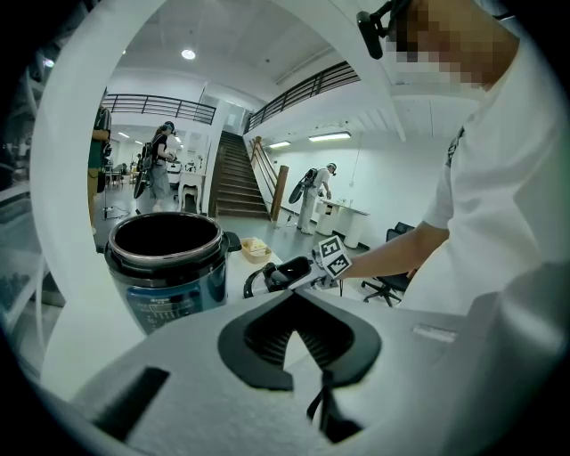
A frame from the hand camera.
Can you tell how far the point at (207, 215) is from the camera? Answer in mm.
2241 mm
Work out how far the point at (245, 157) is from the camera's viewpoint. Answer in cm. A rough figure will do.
425 cm
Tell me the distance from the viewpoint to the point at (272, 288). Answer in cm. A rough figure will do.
36 cm
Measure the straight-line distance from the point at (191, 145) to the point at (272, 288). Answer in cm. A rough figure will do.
639 cm
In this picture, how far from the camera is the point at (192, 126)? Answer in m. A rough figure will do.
3.95 m
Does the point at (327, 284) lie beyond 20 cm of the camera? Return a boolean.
True
